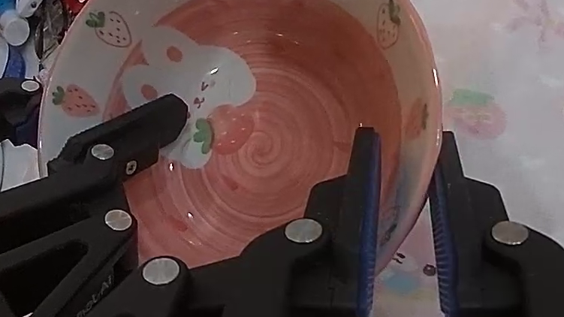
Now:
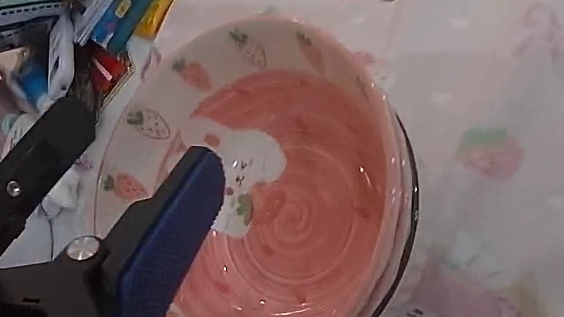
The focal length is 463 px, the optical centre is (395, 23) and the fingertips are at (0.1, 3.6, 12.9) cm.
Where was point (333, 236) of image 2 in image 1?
[309, 172]
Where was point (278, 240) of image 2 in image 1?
[243, 173]
